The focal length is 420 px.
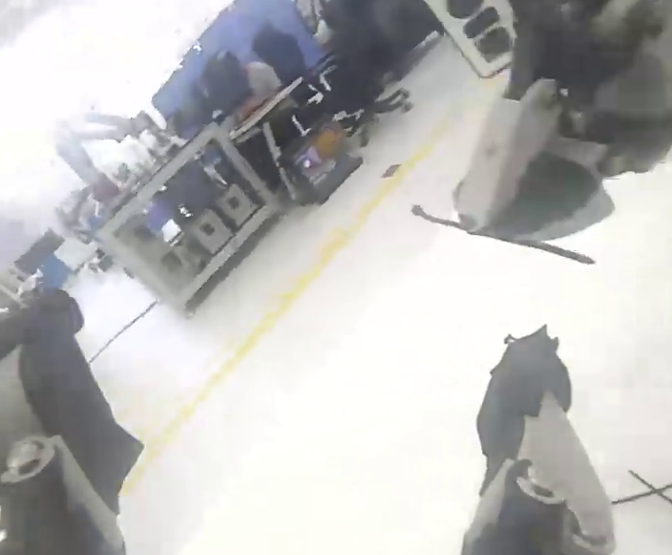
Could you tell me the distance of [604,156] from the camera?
0.177 metres

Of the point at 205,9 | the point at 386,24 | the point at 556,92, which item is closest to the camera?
the point at 556,92

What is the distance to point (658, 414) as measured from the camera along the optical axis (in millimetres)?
341

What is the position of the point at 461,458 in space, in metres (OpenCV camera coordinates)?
(0.115, 0.174, 0.397)

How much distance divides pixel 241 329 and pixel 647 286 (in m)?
2.268

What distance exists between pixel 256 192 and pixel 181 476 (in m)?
2.273

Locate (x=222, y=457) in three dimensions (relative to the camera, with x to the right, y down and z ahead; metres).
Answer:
(-0.500, 0.789, 1.721)

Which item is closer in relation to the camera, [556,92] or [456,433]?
[556,92]

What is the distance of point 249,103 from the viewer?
334.6cm

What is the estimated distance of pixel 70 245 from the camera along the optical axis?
16.500 ft

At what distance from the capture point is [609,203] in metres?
0.177

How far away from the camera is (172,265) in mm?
3246

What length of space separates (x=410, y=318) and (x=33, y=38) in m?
6.111

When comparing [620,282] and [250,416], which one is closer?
[620,282]

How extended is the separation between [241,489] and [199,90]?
3406mm

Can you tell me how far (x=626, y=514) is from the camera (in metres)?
0.301

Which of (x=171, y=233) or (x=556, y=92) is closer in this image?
(x=556, y=92)

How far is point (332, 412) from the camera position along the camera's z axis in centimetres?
54.2

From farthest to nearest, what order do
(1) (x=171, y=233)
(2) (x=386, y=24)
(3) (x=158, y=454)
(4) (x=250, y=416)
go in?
(2) (x=386, y=24) → (1) (x=171, y=233) → (3) (x=158, y=454) → (4) (x=250, y=416)

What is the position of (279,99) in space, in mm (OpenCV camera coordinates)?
(-485, -1362, 3516)

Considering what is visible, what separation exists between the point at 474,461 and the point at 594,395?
0.114 m

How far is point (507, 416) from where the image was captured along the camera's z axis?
0.101 meters

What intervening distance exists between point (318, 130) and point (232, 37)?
39.34 inches
